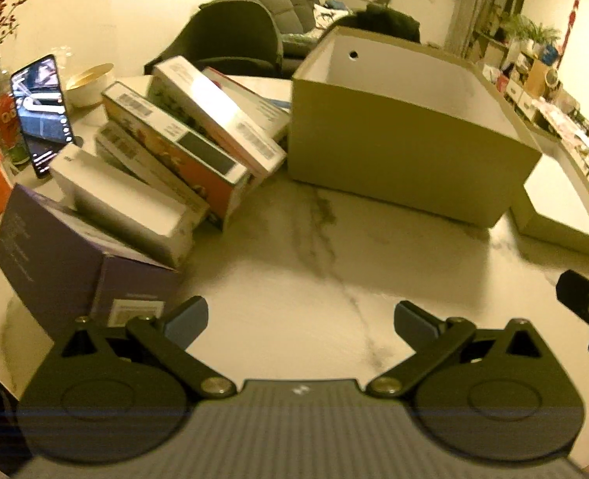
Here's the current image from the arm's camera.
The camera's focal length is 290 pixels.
[INFO] pixel (480, 273) range from camera: 10.3 inches.
[INFO] farthest of pixel (267, 18) and pixel (500, 64): Pixel (500, 64).
[INFO] pixel (348, 132) distance to camera: 10.2 inches.
[INFO] camera-to-pixel (214, 228) distance: 10.8 inches.
[INFO] distance from camera to pixel (315, 160): 11.6 inches.
[INFO] pixel (387, 68) distance to camera: 17.5 inches.
[INFO] line length pixel (500, 64) to pixel (480, 273): 167.3 inches.
